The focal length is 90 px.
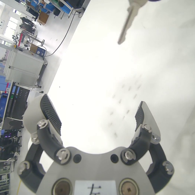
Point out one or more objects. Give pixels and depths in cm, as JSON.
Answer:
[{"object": "key", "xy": [126, 21], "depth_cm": 19.7}]

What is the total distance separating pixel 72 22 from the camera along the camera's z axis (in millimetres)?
2157

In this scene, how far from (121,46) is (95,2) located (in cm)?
24.4

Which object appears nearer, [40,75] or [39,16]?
[40,75]

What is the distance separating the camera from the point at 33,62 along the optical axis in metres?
2.58

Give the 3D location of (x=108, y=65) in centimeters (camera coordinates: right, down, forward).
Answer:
(2.5, -7.7, 21.2)

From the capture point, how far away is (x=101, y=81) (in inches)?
8.61

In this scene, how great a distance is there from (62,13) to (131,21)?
399.6 centimetres

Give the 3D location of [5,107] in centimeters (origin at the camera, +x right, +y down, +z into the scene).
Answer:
(-245.9, 26.3, 220.8)

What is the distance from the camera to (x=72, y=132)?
0.26 metres

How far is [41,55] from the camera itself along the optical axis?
10.253 ft

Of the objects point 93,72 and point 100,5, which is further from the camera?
point 100,5

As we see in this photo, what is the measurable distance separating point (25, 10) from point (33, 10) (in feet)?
2.24

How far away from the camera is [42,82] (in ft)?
9.33

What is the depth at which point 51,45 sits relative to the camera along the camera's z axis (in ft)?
9.39

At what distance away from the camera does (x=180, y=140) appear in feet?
0.37

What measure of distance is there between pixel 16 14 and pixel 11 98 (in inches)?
201.10

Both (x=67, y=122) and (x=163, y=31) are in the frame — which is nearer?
(x=163, y=31)
